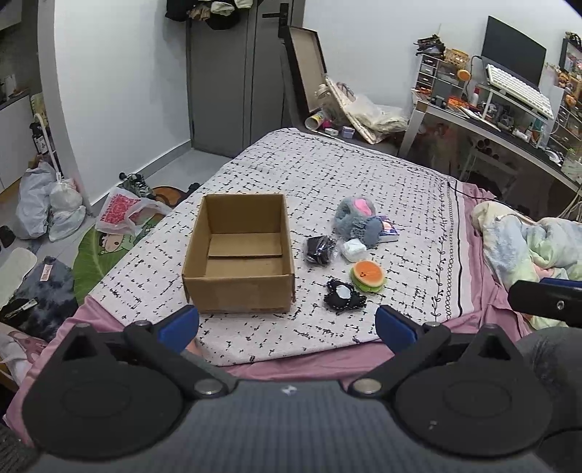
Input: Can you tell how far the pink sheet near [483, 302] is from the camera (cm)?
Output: The camera is 43.6 cm from the pink sheet near [483, 302].
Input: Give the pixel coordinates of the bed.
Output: [363, 175]
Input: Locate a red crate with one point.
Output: I can't see the red crate here.
